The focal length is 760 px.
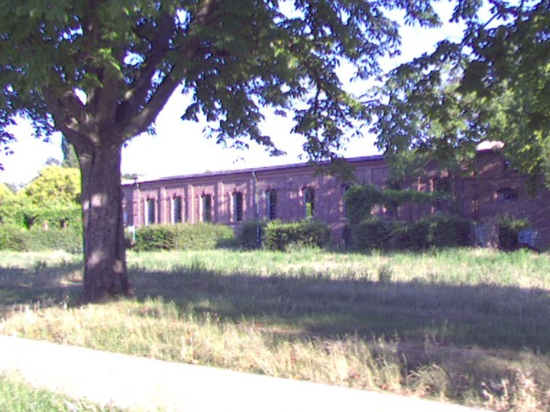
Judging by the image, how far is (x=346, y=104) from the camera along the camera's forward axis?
50.3 ft

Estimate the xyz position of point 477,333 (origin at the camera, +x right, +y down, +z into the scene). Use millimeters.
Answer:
(2075, 1269, 7647)

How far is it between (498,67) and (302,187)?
172ft

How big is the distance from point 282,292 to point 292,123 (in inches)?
137

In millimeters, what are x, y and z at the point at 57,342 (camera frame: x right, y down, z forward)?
(-2680, 1654, 9587)

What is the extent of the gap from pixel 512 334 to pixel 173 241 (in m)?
43.9

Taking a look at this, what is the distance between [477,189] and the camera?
50671 mm

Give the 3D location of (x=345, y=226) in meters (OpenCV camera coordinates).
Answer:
(4.61, 1.30, 49.24)

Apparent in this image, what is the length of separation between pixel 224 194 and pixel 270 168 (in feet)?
21.1

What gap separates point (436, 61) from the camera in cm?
1077

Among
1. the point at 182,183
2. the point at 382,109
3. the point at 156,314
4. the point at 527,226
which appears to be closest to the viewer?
the point at 156,314

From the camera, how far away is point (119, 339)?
31.0 ft

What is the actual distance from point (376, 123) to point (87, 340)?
783cm

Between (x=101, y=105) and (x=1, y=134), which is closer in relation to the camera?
(x=101, y=105)

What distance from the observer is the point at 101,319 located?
10669mm

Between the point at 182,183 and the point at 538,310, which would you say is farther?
the point at 182,183

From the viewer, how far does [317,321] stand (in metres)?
9.13

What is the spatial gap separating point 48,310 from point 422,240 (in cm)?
2722

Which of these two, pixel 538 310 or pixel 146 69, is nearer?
pixel 538 310

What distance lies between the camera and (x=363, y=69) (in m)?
15.5

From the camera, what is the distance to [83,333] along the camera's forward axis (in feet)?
33.1

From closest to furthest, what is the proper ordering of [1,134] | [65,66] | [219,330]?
[219,330] < [65,66] < [1,134]

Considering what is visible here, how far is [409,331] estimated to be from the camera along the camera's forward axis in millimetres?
8166
